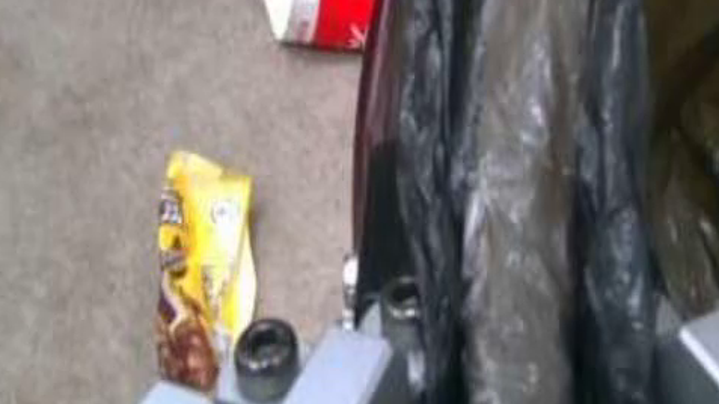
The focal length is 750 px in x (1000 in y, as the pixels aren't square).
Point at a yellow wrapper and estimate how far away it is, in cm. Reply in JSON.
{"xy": [205, 258], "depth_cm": 50.0}
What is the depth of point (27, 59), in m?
0.62
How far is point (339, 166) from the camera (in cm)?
58.4
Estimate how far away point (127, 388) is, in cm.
47.5
